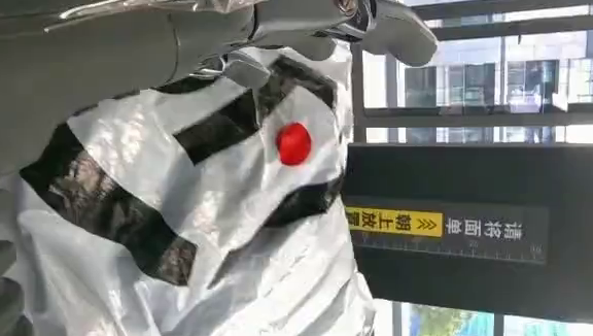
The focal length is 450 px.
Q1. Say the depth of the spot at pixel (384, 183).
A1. 39.0 cm

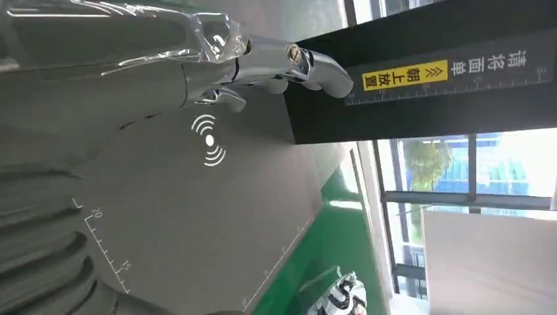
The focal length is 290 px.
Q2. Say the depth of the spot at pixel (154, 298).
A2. 24.9 cm

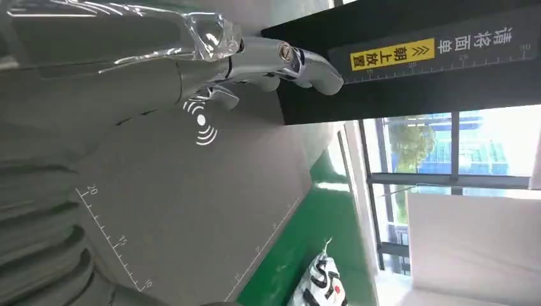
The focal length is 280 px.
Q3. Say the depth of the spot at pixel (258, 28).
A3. 43.3 cm

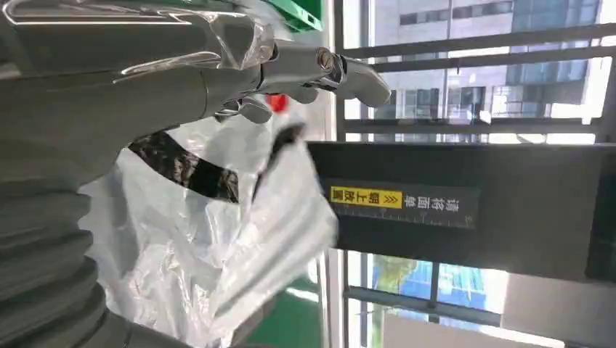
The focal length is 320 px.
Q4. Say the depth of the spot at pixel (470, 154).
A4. 33.2 cm

